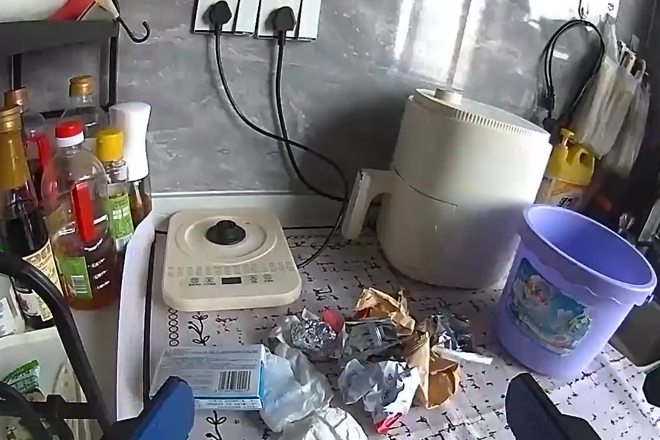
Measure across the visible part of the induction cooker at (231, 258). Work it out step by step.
True span ≈ 16.9 cm
Edge pixels: (163, 263), (292, 254)
Apparent span = √((292 - 163)² + (263 - 254)²) = 129 px
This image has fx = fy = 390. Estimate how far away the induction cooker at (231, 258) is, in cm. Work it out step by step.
Depth = focal length · true span / apparent span = 390 · 16.9 / 129 = 51.1 cm
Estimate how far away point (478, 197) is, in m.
0.481
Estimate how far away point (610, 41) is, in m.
0.611
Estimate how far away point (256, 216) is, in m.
0.594
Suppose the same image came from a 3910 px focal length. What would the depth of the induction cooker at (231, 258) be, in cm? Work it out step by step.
Depth = focal length · true span / apparent span = 3910 · 16.9 / 129 = 512.2 cm
